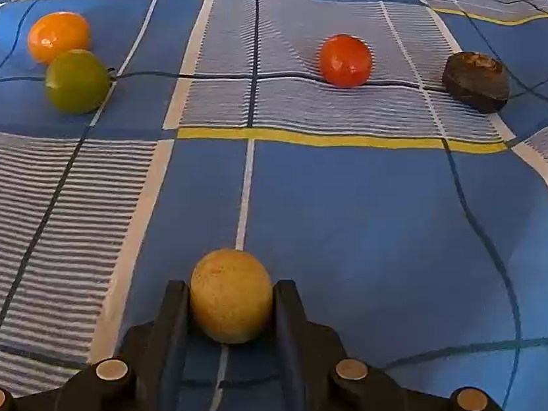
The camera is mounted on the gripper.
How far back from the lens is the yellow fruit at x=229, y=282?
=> approx. 110 millimeters
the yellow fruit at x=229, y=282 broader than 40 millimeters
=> no
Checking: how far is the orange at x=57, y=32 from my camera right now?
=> approx. 216 millimeters
